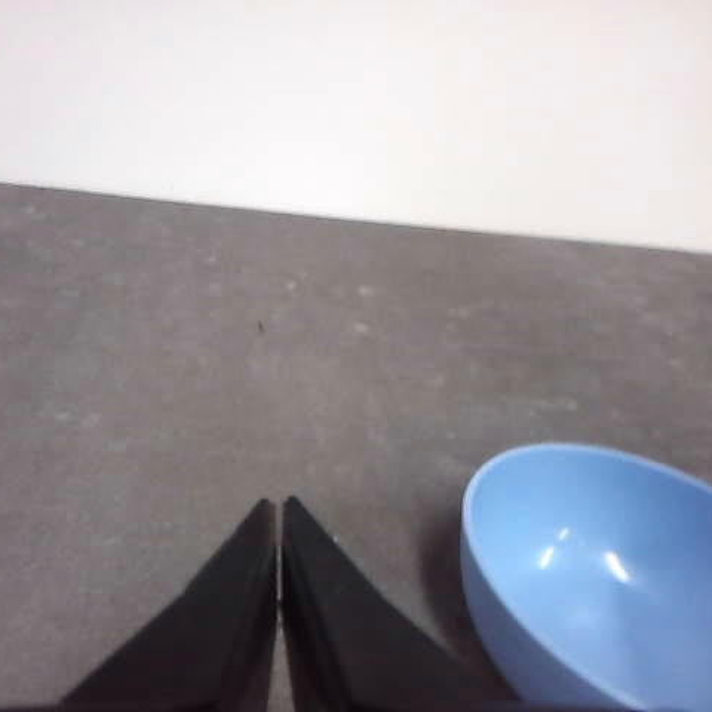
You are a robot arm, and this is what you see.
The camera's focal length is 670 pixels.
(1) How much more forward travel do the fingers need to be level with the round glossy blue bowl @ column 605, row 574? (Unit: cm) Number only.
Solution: 13.8
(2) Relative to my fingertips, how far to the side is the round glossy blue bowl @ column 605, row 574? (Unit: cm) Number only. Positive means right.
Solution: 14.1
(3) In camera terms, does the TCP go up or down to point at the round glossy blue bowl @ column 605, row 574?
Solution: down
